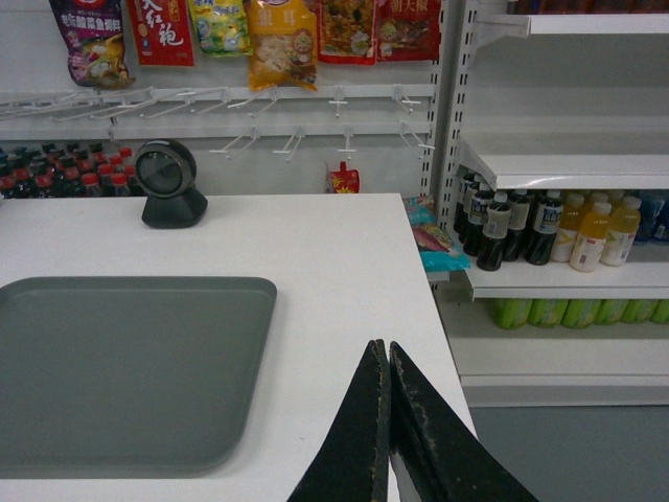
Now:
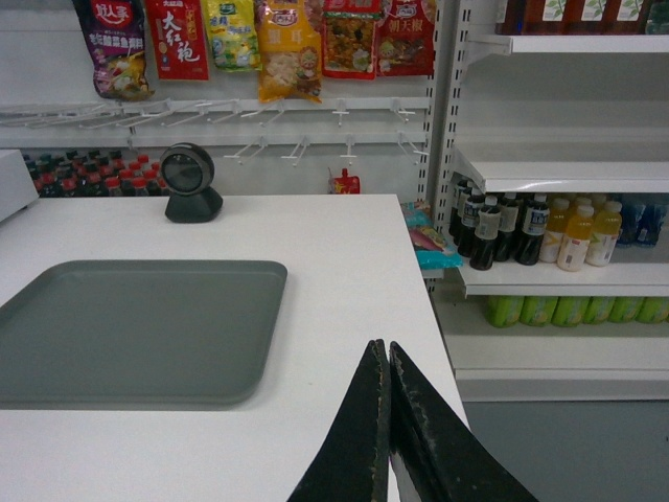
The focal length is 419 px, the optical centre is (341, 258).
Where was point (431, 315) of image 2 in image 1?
[443, 344]
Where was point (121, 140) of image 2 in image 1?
[102, 132]
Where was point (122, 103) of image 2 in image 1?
[101, 91]
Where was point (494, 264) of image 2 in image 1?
[503, 264]
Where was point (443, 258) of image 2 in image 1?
[449, 260]
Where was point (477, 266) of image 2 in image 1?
[484, 266]
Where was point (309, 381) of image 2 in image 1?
[301, 435]
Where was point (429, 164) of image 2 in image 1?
[432, 156]
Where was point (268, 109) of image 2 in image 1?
[259, 97]
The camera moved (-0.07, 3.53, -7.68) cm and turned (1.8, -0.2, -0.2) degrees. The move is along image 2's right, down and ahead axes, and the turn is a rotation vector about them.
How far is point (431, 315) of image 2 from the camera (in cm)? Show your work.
Same point in image 1: (443, 344)
Lens distortion: small
Without the rotation = (443, 344) rotated by (-1.8, 0.2, 0.2) degrees = (445, 358)
Shift in y = 358 - 315 = 43 px
Pixels from centre = 358 - 258 = 100 px
Depth = (focal length * move down - pixels from centre * move ahead) / shift = (419 * 3.53 - 100 * (-7.68)) / 43 = (1479.07 - (-768)) / 43 = 2247.07 / 43 = 52.3 cm
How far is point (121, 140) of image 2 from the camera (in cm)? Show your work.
Same point in image 1: (102, 132)
Lens distortion: small
Without the rotation = (102, 132) rotated by (-1.8, 0.2, 0.2) degrees = (106, 146)
Shift in x = 106 - 121 = -15 px
Pixels from centre = 106 - 341 = -235 px
Depth = (focal length * move right - pixels from centre * move ahead) / shift = (419 * (-0.07) - (-235) * (-7.68)) / (-15) = (-29.33 - 1804.8) / (-15) = -1834.13 / (-15) = 122.3 cm
